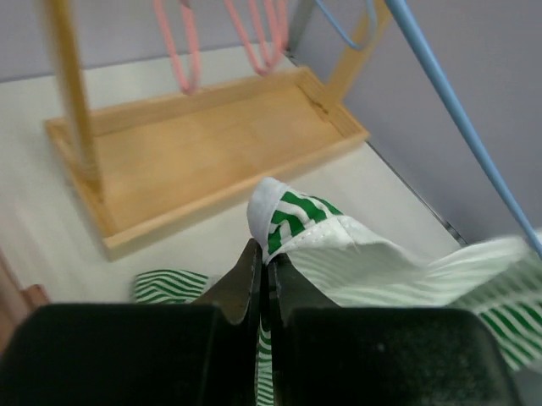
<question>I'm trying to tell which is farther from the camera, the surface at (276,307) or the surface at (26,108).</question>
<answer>The surface at (26,108)</answer>
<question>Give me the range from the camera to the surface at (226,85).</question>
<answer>680 millimetres</answer>
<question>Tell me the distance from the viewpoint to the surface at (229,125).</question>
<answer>666 millimetres</answer>
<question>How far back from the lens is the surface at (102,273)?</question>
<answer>450 millimetres</answer>
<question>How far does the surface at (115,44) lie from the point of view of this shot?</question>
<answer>648 millimetres</answer>
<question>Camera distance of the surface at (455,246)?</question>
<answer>701 millimetres</answer>
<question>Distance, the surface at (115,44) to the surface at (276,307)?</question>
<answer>736 millimetres</answer>
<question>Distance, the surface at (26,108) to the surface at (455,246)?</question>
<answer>854 millimetres</answer>
